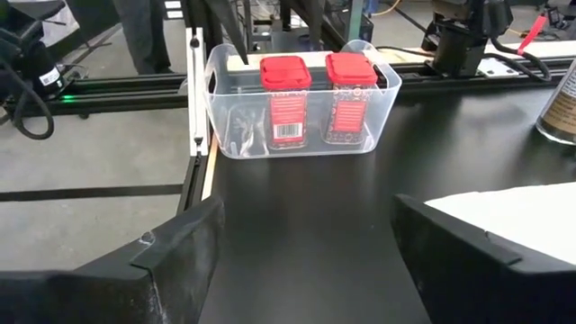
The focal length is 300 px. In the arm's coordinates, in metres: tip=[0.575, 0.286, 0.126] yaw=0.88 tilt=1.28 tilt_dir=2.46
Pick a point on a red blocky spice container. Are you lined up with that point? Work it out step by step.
Red blocky spice container: pixel (284, 73)
Going straight down, the gripper lands: below the image
Offset right in the image ≈ -0.011 m
Offset up in the image ≈ 0.210 m
Image right, in the arm's axes = (cos(yaw), sin(yaw)) = (cos(0.88), sin(0.88)) = (0.637, 0.771)
Image up, in the arm's axes = (-sin(yaw), cos(yaw)) = (-0.771, 0.637)
Move = offset right × image right + offset up × image up = -0.011 × (0.637, 0.771) + 0.210 × (-0.771, 0.637) = (-0.169, 0.125) m
New position = tip + move = (0.575, 0.286) + (-0.169, 0.125) = (0.406, 0.411) m
Distance to move = √((-0.169)² + 0.125²) = 0.210 m
Lined up (within 0.02 m)? 0.210 ≥ 0.02, so no
